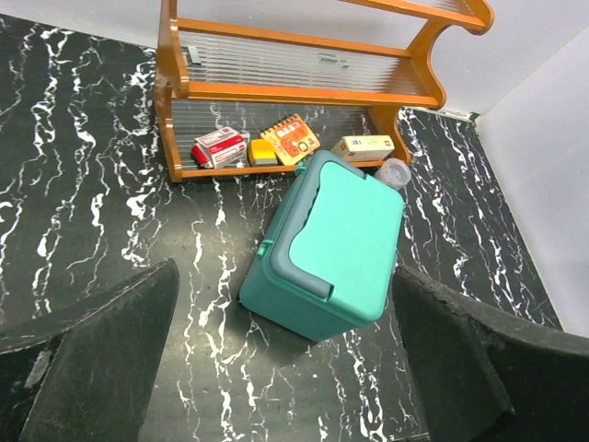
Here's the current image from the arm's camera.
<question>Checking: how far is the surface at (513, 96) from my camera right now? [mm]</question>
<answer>950</answer>
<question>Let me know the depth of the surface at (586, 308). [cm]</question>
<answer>75.4</answer>
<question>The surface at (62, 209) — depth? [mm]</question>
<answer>488</answer>
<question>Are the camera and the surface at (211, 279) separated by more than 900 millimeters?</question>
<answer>No</answer>
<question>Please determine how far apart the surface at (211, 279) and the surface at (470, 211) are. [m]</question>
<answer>0.613</answer>
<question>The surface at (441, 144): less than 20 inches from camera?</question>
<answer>No</answer>
